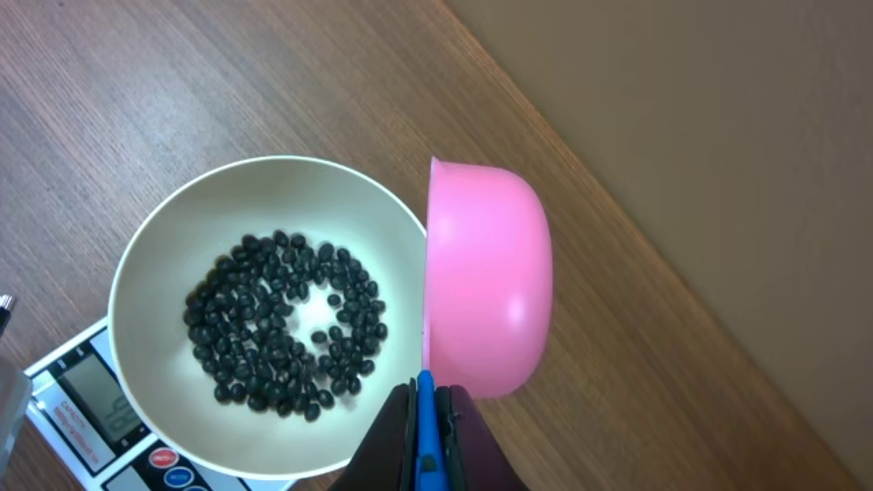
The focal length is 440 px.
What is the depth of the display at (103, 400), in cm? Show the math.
True span ~ 5.0 cm
Opposite edges: (78, 364), (127, 433)
Span in pixels = sqrt((127 - 78)**2 + (433 - 364)**2) = 85 px
Depth = focal length * true span / span in pixels = 440 * 5.0 / 85 = 25.9 cm
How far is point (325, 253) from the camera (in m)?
0.298
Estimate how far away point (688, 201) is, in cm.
41.6
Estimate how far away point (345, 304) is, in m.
0.291
